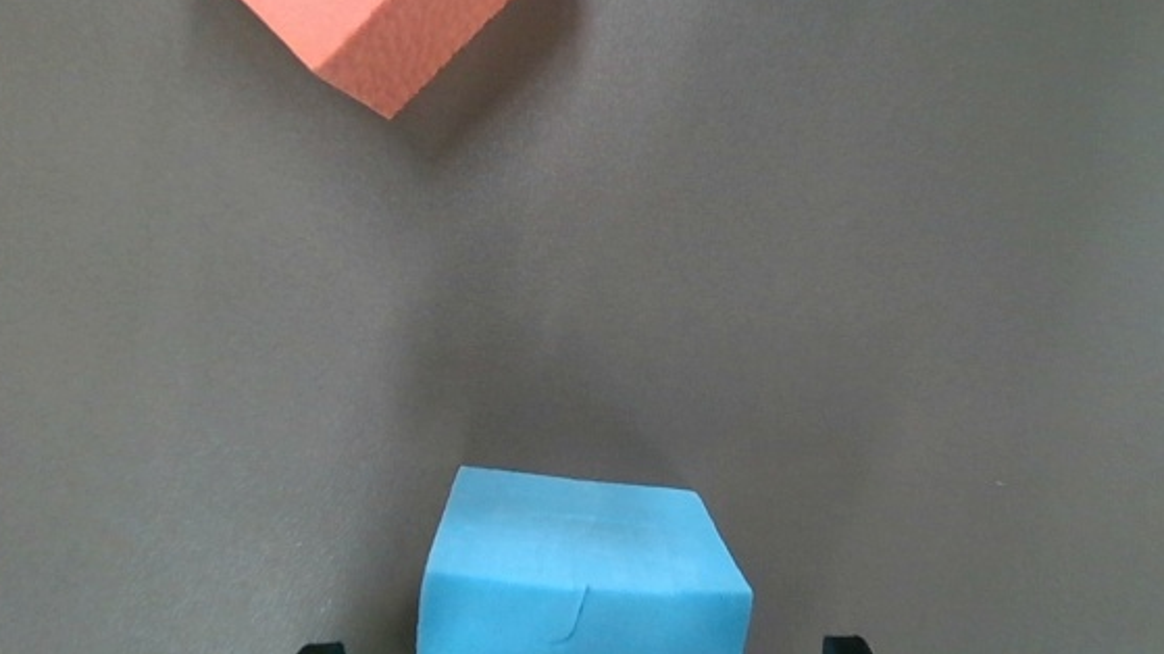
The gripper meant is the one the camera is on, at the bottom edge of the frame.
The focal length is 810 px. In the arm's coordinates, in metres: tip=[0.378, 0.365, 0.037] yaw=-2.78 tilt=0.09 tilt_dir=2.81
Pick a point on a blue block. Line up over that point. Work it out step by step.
Blue block: pixel (586, 605)
Where the gripper would land: (587, 652)
Offset right in the image ≈ 0.000 m
Offset up in the image ≈ 0.022 m
Image right, in the arm's axes = (cos(yaw), sin(yaw)) = (cos(-2.78), sin(-2.78)) = (-0.935, -0.354)
Image up, in the arm's axes = (-sin(yaw), cos(yaw)) = (0.354, -0.935)
Move = offset right × image right + offset up × image up = 0.000 × (-0.935, -0.354) + 0.022 × (0.354, -0.935) = (0.008, -0.021) m
New position = tip + move = (0.378, 0.365) + (0.008, -0.021) = (0.386, 0.344) m
Length of the move = √(0.008² + (-0.021)²) = 0.022 m
Already lined up (within 0.02 m)? 0.022 ≥ 0.02, so no
